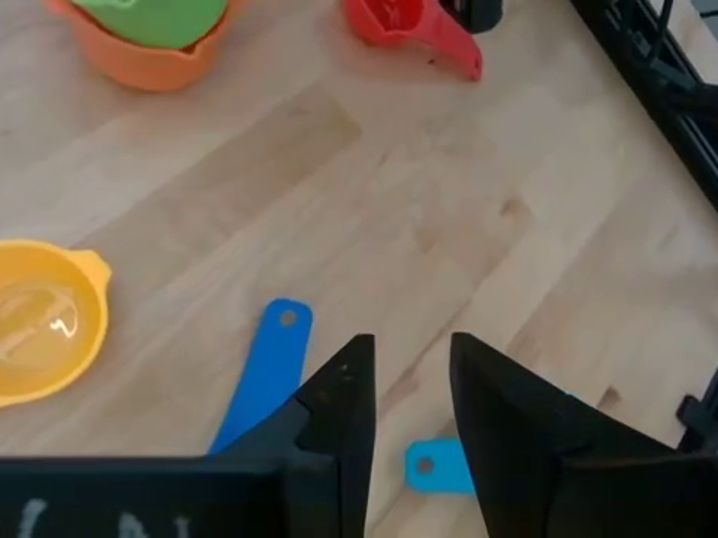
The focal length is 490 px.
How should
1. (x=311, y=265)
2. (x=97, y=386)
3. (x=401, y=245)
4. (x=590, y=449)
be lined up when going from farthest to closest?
(x=401, y=245) → (x=311, y=265) → (x=97, y=386) → (x=590, y=449)

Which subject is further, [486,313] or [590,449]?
[486,313]

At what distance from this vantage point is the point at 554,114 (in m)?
0.426

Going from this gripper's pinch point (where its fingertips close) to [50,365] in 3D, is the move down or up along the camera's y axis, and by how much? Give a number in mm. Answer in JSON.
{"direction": "down", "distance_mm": 28}

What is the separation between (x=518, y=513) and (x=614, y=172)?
17.69 inches

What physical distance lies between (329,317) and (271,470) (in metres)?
0.276

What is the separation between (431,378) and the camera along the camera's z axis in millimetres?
330

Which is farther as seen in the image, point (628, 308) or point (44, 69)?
point (628, 308)

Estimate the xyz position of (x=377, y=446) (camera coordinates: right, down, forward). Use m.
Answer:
(0.012, 0.112, 0.306)

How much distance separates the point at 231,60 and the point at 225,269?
13.9cm

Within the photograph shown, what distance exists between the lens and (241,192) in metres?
0.303

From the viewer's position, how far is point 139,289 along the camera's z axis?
26.9 cm

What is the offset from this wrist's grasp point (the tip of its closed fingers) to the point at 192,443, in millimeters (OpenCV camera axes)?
(-103, 75, 156)

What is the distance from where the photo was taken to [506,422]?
0.071 m

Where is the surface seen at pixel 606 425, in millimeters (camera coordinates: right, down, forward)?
(33, 21, 64)

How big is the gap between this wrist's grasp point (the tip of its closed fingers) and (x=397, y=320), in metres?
0.219

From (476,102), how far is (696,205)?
27.4 centimetres

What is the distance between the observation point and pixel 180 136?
294mm

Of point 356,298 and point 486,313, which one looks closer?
point 356,298

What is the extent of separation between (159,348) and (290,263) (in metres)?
0.091

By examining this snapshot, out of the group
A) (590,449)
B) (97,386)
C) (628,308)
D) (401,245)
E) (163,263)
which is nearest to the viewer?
(590,449)

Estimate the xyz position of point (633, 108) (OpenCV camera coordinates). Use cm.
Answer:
(27.2, -15.9, 47.3)

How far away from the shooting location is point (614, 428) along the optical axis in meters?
0.063

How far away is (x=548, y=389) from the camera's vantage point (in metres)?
0.076

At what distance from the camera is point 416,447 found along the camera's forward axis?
0.295 m

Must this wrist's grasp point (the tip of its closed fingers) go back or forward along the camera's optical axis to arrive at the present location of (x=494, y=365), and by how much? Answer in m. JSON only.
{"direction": "back", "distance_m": 0.023}

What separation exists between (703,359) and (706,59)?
0.343m
